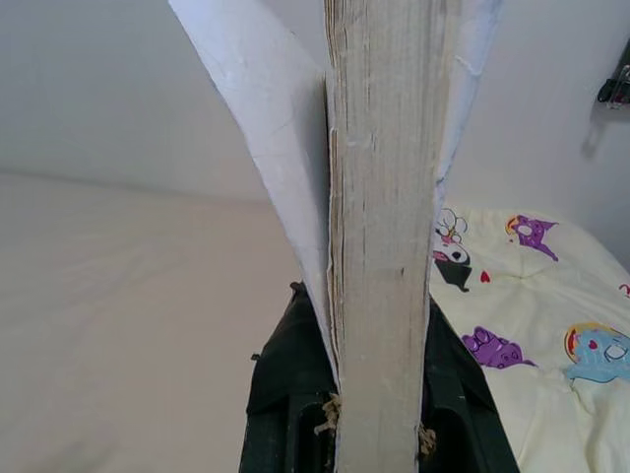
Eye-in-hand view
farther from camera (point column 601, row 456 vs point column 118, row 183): Point column 118, row 183.
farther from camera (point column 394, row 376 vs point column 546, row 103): Point column 546, row 103.
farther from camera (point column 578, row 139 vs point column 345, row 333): Point column 578, row 139.
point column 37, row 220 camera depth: 83.1 cm.
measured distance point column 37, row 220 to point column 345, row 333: 96.5 cm.
